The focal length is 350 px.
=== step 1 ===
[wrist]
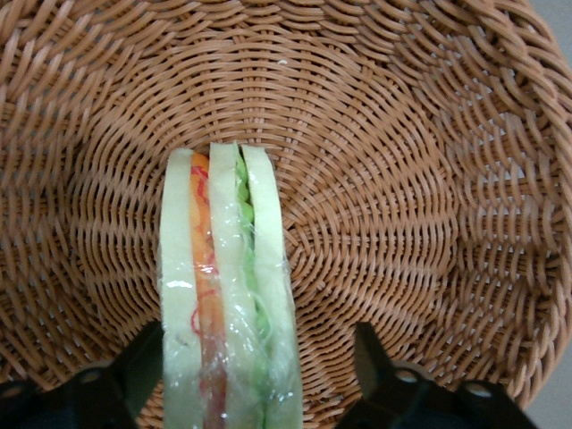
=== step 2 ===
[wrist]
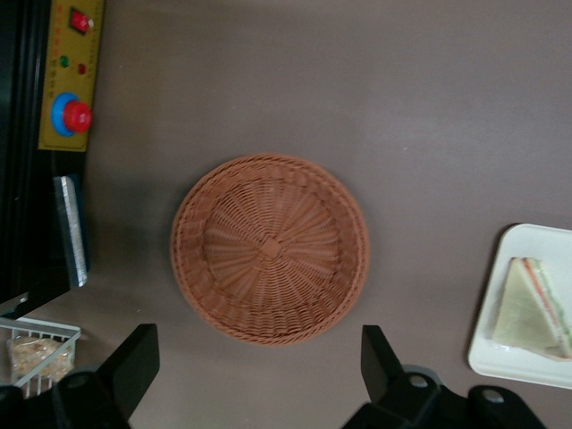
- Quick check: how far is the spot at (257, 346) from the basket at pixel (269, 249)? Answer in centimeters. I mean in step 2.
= 17.8
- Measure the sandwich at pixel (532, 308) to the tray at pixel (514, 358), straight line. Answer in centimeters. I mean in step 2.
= 9.2
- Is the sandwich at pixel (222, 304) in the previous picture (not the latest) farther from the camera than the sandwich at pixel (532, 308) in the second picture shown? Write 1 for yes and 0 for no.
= 0
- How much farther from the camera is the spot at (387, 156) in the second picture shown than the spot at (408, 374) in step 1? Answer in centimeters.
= 42.1
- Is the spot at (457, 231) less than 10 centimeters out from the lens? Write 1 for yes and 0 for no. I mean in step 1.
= 0
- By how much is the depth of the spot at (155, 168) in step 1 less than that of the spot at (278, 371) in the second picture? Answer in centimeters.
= 42.1
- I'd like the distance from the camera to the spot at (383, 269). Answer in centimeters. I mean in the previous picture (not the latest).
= 19.4
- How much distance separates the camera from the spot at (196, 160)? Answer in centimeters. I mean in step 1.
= 15.7
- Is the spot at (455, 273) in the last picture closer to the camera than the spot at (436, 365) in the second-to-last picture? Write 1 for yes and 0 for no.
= 0
